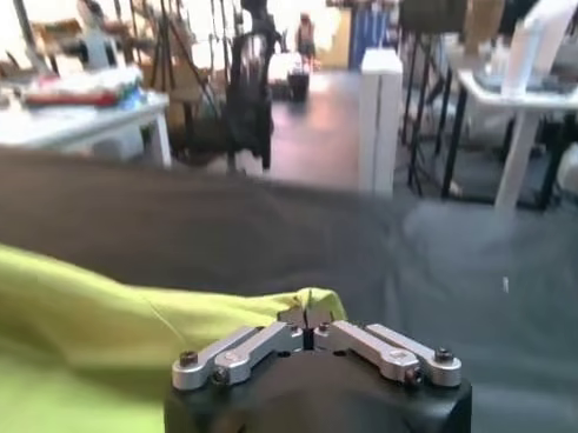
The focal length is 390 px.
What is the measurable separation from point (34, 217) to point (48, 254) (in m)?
0.11

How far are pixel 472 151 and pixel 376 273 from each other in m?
3.15

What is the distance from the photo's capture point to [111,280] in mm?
385

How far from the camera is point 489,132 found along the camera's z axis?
3.16 m

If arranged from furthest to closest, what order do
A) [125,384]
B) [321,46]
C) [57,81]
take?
[321,46] > [57,81] > [125,384]

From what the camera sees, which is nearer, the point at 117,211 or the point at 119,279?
the point at 119,279

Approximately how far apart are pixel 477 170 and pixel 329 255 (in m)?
2.75

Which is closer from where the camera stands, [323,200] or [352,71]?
[323,200]

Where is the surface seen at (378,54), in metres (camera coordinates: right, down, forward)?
(0.330, -0.596, 1.436)

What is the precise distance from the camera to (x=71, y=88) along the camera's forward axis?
1.08m

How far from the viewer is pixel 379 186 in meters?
1.21

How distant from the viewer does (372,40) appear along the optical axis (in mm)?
6425

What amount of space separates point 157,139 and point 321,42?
5.61m

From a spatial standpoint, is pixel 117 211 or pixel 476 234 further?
pixel 117 211

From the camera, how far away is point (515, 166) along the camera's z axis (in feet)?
4.22

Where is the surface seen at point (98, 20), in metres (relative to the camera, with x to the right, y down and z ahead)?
(-1.327, -1.362, 2.677)

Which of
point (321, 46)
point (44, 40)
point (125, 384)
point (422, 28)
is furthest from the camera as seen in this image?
point (321, 46)

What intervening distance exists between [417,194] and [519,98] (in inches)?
49.71

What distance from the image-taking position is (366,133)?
1.15m

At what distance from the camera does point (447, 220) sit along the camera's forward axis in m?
0.49

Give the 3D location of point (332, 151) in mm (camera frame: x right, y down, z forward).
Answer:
(364, -545, 3259)

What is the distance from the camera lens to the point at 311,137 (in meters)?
3.63

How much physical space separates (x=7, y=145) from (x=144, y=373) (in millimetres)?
741
